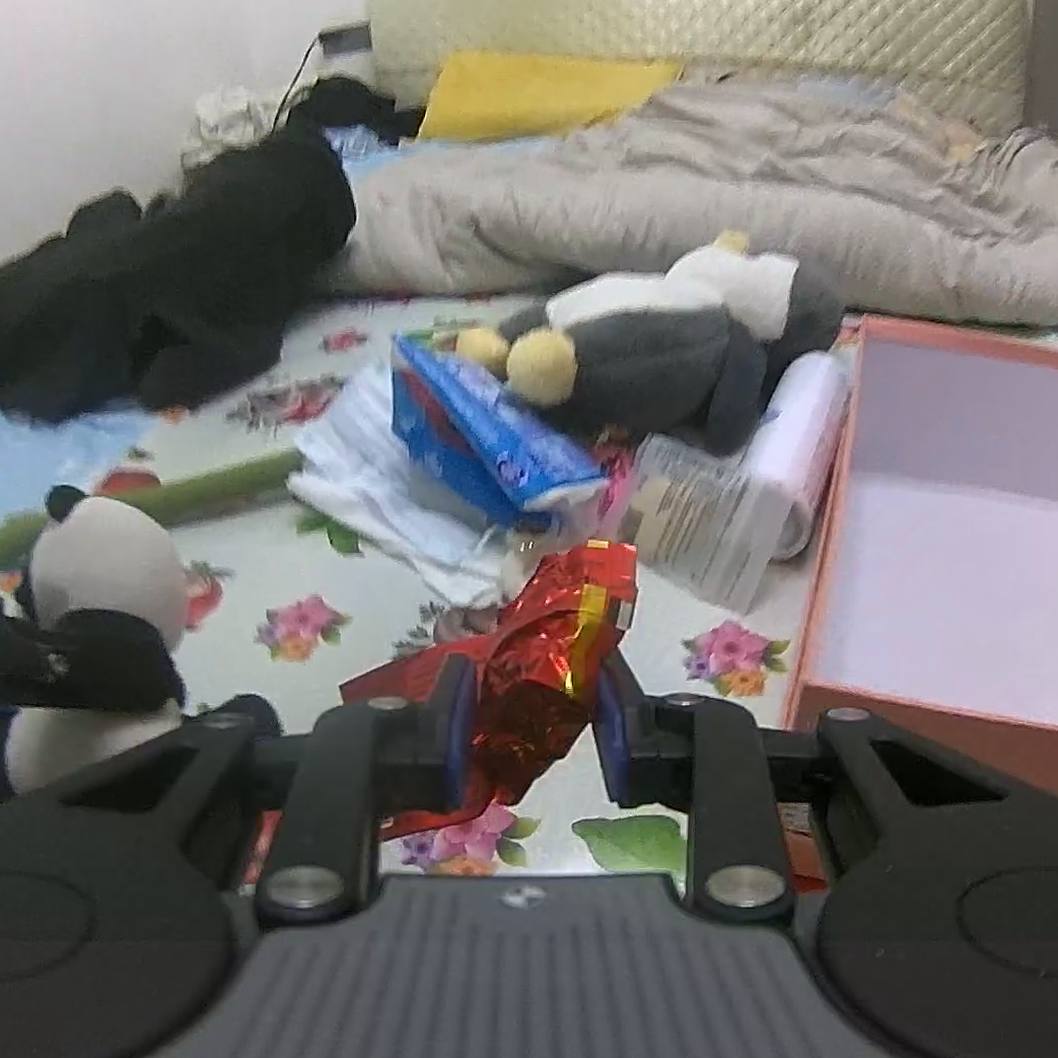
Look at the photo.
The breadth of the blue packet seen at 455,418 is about 7.2 centimeters.
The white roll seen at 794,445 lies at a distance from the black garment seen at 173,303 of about 59.4 centimeters.
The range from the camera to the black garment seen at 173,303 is 68.4 centimeters.
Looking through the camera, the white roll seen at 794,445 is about 46.6 centimeters away.
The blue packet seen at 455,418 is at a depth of 46.0 centimeters.
